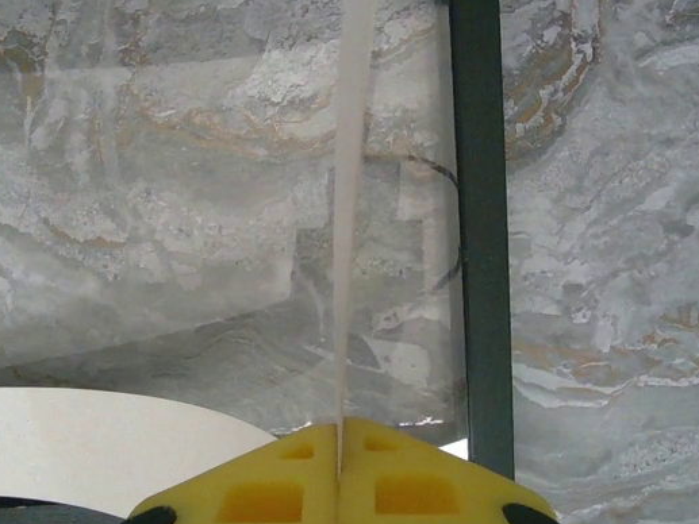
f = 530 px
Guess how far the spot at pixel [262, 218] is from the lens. 24.5cm
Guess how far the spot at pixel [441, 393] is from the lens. 25.9cm
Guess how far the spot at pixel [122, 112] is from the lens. 23.6cm
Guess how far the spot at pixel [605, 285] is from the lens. 25.3cm
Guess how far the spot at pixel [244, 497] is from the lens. 7.2cm
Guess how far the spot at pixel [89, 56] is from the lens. 23.1cm
